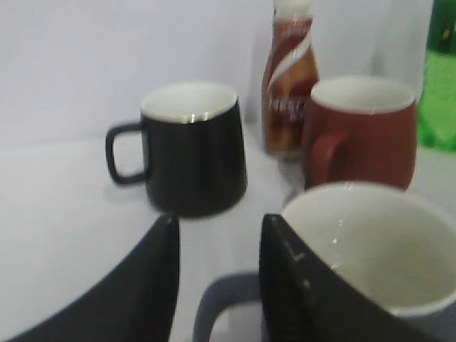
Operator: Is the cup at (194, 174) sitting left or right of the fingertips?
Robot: left
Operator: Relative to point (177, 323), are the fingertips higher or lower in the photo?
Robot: higher
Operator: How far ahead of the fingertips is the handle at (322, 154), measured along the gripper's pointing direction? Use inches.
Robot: 6
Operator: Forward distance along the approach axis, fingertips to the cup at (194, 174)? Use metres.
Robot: 0.17
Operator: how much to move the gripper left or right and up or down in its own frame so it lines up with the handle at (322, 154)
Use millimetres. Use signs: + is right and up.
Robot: (+75, -34)
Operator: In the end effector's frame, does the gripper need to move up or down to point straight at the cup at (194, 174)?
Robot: down
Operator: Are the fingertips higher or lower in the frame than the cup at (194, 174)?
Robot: lower
